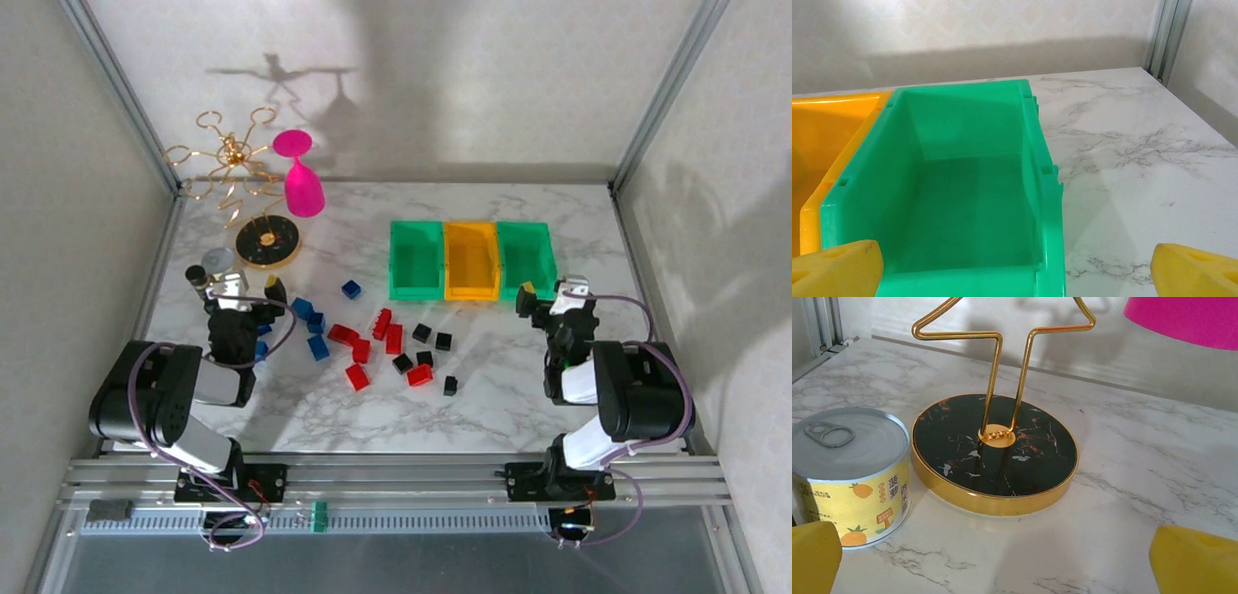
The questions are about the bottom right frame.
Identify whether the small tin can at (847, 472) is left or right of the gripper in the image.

Left for the small tin can at (847, 472).

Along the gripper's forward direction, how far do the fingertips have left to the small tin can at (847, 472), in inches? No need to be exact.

Close to 3 inches.

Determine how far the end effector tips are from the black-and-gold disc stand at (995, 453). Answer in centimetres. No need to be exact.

The gap is 17 centimetres.

